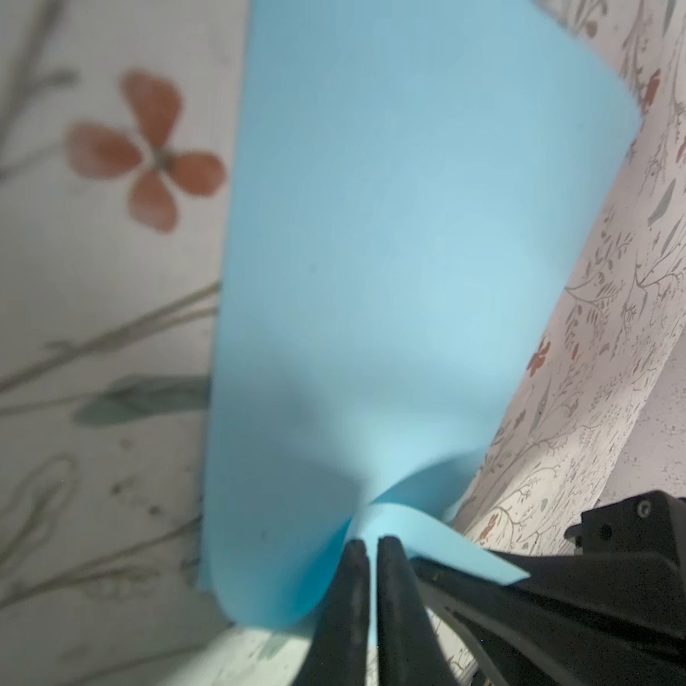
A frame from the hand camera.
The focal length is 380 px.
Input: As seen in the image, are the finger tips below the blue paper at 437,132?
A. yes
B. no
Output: A.
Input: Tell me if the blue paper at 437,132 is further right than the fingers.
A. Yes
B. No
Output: A.
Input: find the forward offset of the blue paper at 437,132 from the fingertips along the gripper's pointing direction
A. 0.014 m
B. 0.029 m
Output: A.
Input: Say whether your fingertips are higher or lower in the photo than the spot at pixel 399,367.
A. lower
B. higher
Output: A.
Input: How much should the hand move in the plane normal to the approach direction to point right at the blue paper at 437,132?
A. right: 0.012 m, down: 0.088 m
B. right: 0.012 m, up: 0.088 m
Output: B.
